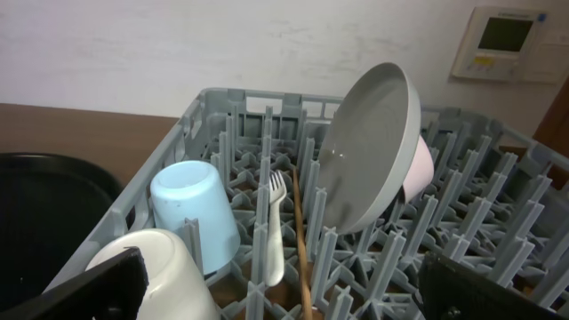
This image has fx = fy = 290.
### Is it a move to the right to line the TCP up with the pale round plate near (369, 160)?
Yes

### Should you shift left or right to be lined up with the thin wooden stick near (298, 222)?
Right

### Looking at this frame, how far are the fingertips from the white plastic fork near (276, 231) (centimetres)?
21.8 cm

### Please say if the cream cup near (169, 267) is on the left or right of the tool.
Left

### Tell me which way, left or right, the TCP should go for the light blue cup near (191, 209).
Left

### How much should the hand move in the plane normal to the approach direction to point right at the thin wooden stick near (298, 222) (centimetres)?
1.8 cm right / 13.7 cm down

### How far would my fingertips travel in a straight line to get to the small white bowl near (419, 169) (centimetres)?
28.4 cm

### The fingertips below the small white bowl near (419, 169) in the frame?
Yes

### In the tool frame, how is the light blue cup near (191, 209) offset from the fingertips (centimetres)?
7.3 cm left / 6.2 cm down / 12.2 cm forward

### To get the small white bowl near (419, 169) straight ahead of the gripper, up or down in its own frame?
Down

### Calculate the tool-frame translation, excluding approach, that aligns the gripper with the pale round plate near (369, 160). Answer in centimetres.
9.2 cm right / 5.9 cm down

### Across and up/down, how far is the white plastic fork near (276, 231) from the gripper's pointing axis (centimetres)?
0.7 cm left / 12.7 cm down

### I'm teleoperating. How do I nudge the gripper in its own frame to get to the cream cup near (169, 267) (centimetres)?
6.3 cm left / 5.1 cm down / 4.9 cm forward

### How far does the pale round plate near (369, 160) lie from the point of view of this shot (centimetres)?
30.9 cm

